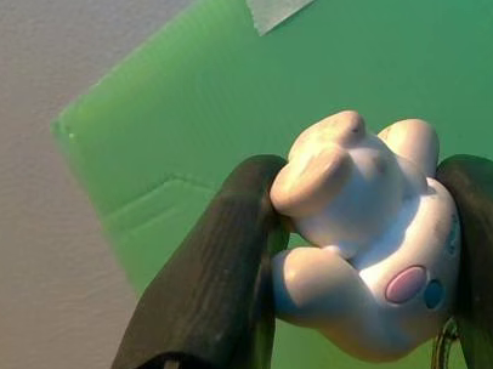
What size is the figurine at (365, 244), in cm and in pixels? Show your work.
Physical span: about 3.8 cm
Opposite edges: (362, 117), (369, 361)
Apparent span = sqrt((369 - 362)^2 + (361 - 117)^2) = 244 px
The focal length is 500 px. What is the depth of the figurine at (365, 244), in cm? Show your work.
Depth = focal length * physical span / apparent span = 500 * 3.8 / 244 = 7.8 cm
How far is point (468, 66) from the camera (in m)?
0.116
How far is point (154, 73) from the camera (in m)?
0.149
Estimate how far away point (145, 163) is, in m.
0.156
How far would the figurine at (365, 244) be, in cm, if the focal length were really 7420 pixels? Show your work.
Depth = focal length * physical span / apparent span = 7420 * 3.8 / 244 = 115.6 cm
